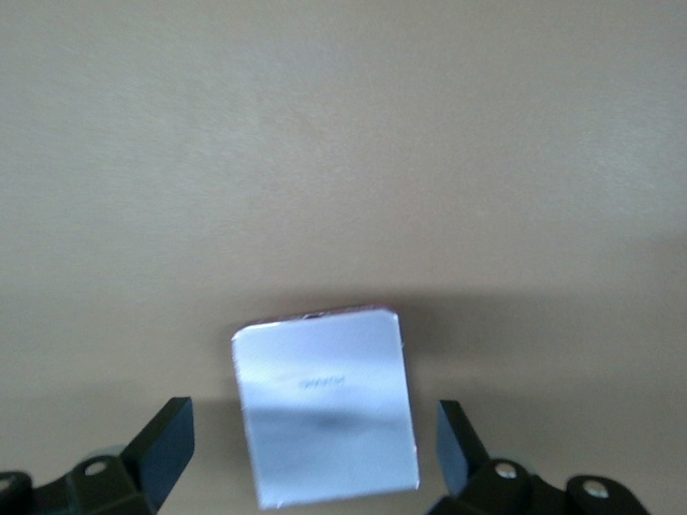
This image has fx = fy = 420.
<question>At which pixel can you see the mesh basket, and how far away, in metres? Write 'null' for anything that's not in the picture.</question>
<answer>null</answer>
